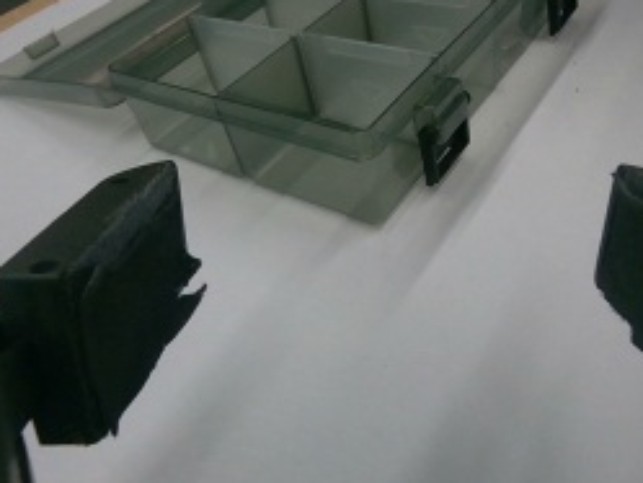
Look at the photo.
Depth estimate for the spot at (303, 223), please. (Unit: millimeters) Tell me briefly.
Looks like 207 millimeters.

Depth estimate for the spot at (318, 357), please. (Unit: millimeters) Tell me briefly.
Looks like 166 millimeters.

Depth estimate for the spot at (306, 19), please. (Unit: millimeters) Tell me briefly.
Looks like 277 millimeters.

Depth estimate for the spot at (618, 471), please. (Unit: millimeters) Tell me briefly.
Looks like 126 millimeters.

